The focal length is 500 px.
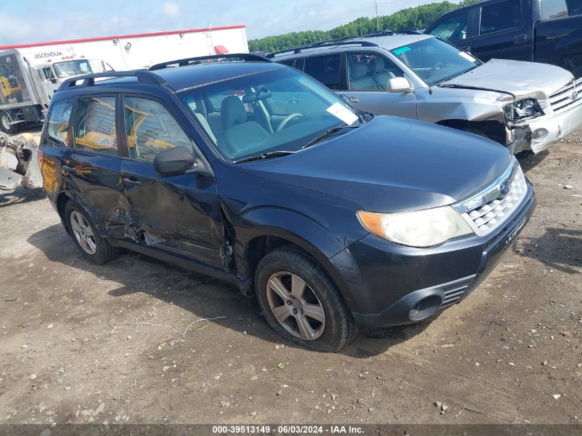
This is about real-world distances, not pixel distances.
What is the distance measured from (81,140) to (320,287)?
3114 millimetres

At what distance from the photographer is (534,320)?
11.0 ft

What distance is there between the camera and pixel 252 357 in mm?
3445

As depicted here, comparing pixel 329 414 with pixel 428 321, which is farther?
pixel 428 321

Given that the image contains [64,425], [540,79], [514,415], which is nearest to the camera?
[514,415]

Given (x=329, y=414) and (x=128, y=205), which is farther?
(x=128, y=205)

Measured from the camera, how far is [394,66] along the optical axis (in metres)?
6.48

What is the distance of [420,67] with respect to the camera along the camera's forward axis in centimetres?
677

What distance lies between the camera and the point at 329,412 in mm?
2842

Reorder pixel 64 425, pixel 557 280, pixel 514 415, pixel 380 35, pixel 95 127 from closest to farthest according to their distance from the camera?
pixel 514 415
pixel 64 425
pixel 557 280
pixel 95 127
pixel 380 35

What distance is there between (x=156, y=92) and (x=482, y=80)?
13.6 feet

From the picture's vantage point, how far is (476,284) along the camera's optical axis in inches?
120

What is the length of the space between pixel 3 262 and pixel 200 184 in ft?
13.0

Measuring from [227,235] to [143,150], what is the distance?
1158mm

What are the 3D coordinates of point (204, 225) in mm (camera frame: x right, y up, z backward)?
(-638, -56, -3694)

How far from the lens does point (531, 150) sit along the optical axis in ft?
18.4

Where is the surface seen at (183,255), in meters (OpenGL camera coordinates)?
(-0.87, -0.31, -4.08)

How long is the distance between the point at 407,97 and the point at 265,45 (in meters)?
53.6

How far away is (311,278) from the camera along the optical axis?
10.1ft

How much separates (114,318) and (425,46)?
554 centimetres

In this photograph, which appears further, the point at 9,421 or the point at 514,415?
the point at 9,421

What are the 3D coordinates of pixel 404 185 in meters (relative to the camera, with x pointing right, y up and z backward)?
(0.67, 0.19, -2.96)

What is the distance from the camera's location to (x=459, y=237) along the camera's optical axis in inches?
113
